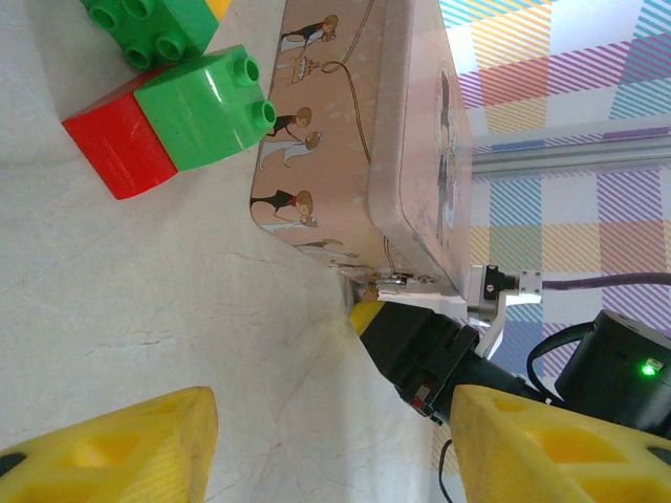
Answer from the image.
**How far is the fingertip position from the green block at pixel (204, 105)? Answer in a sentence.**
Distance from the claw tips to the green block at pixel (204, 105) is estimated at 10.8 cm.

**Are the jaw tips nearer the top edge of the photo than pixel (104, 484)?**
Yes.

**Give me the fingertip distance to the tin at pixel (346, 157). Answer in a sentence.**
The separation between the fingertips and the tin at pixel (346, 157) measures 14.1 cm.

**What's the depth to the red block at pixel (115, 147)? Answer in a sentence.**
Along the camera's viewing axis, the red block at pixel (115, 147) is 14.2 cm out.

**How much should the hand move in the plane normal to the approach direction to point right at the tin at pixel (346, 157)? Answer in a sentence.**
To line the gripper up with the tin at pixel (346, 157) in its own frame, it should move 0.8 cm right and 2.5 cm up.

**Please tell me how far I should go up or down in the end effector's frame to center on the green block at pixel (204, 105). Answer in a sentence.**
The TCP, moving up or down in the gripper's frame to center on the green block at pixel (204, 105), needs to go 5.6 cm up.

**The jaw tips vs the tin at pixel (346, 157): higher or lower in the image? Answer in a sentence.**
The jaw tips are lower in the image.

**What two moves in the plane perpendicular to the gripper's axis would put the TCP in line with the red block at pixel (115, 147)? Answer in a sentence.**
Aligning the claw with the red block at pixel (115, 147) in the gripper frame takes 7.5 cm left and 4.3 cm up.

